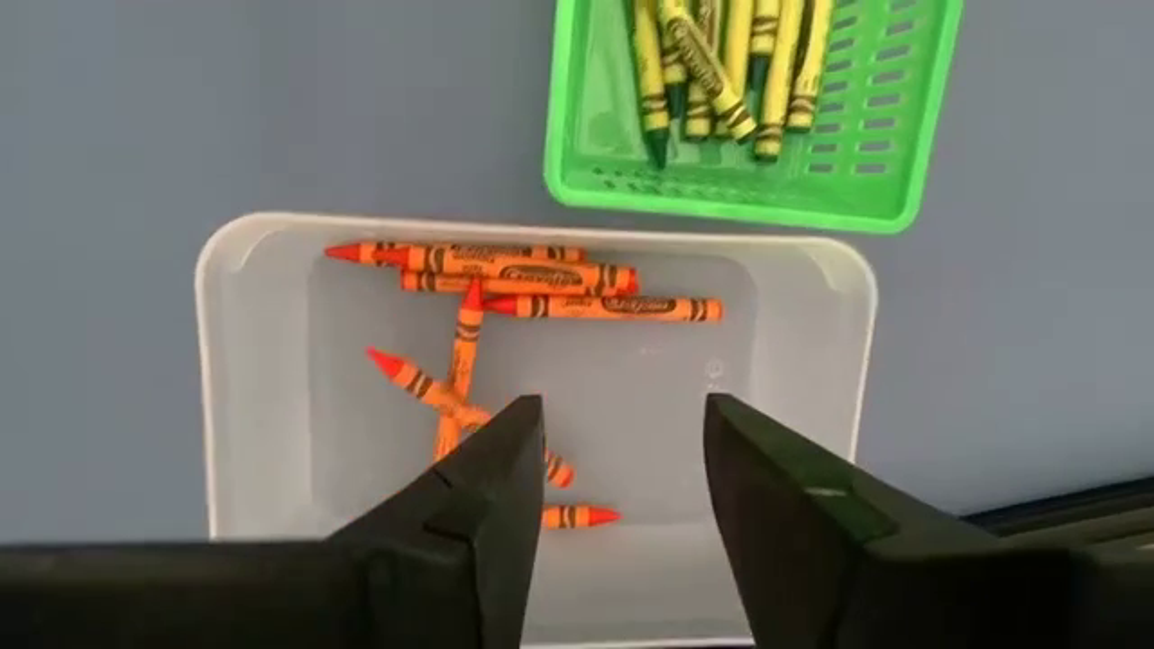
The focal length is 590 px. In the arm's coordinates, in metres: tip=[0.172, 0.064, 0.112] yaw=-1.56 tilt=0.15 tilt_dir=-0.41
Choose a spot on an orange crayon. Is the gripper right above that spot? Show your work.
Orange crayon: pixel (626, 307)
Spot straight below the gripper: (585, 309)
Offset right in the picture ≈ 0.016 m
Offset up in the picture ≈ 0.001 m
Picture right, in the arm's axes = (cos(yaw), sin(yaw)) = (cos(-1.56), sin(-1.56)) = (0.011, -1.000)
Picture up, in the arm's axes = (-sin(yaw), cos(yaw)) = (1.000, 0.011)
Move = offset right · picture right + offset up · picture up = 0.016 · (0.011, -1.000) + 0.001 · (1.000, 0.011) = (0.001, -0.016) m
Goal = tip + move = (0.172, 0.064) + (0.001, -0.016) = (0.173, 0.048) m
Length of the move = √(0.001² + (-0.016)²) = 0.016 m
Lined up (within 0.02 m)? 0.016 < 0.02, so yes
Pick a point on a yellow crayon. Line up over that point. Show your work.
Yellow crayon: pixel (698, 56)
Spot straight below the gripper: (585, 309)
Offset right in the picture ≈ 0.038 m
Offset up in the picture ≈ 0.087 m
Picture right, in the arm's axes = (cos(yaw), sin(yaw)) = (cos(-1.56), sin(-1.56)) = (0.011, -1.000)
Picture up, in the arm's axes = (-sin(yaw), cos(yaw)) = (1.000, 0.011)
Move = offset right · picture right + offset up · picture up = 0.038 · (0.011, -1.000) + 0.087 · (1.000, 0.011) = (0.087, -0.037) m
Goal = tip + move = (0.172, 0.064) + (0.087, -0.037) = (0.259, 0.027) m
Length of the move = √(0.087² + (-0.037)²) = 0.095 m
Lined up before moving (within 0.02 m)? 0.095 ≥ 0.02, so no
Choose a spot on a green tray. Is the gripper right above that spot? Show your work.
Green tray: pixel (842, 182)
Spot straight below the gripper: (585, 309)
Offset right in the picture ≈ 0.083 m
Offset up in the picture ≈ 0.045 m
Picture right, in the arm's axes = (cos(yaw), sin(yaw)) = (cos(-1.56), sin(-1.56)) = (0.011, -1.000)
Picture up, in the arm's axes = (-sin(yaw), cos(yaw)) = (1.000, 0.011)
Move = offset right · picture right + offset up · picture up = 0.083 · (0.011, -1.000) + 0.045 · (1.000, 0.011) = (0.046, -0.083) m
Goal = tip + move = (0.172, 0.064) + (0.046, -0.083) = (0.218, -0.019) m
Length of the move = √(0.046² + (-0.083)²) = 0.095 m
Lined up (within 0.02 m)? 0.095 ≥ 0.02, so no
